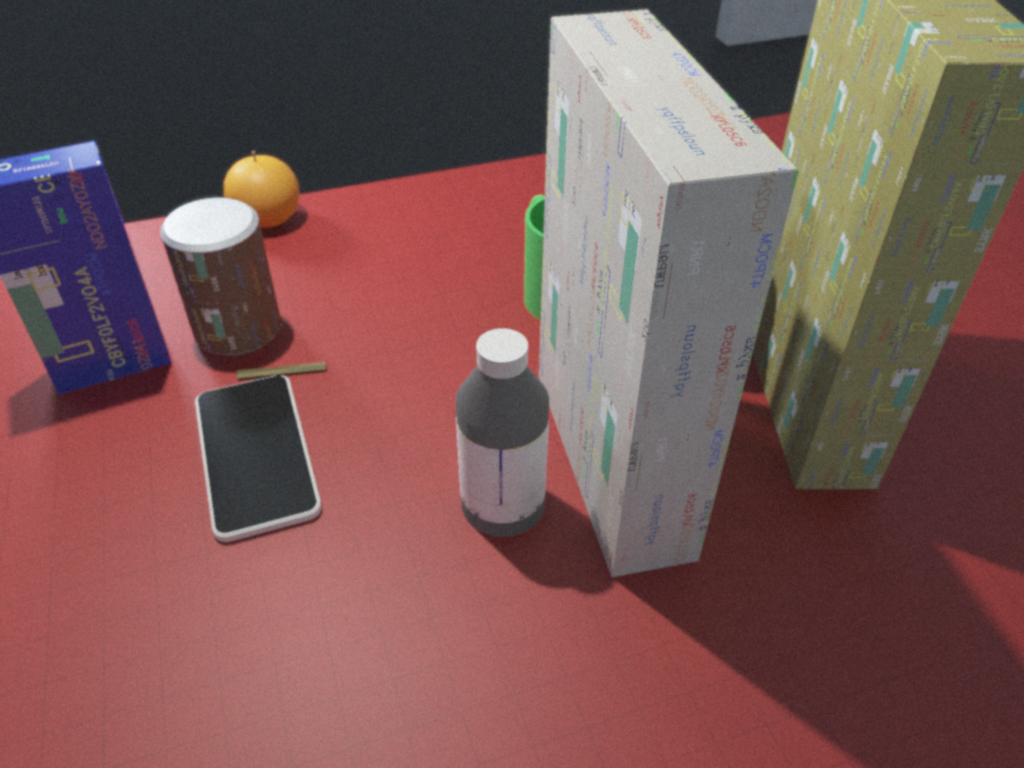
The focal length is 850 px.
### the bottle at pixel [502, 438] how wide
0.056 m

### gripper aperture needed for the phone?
0.072 m

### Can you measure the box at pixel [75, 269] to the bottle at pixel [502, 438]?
0.349 m

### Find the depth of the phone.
0.618 m

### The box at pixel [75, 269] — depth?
0.620 m

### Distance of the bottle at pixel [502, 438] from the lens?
0.513 m

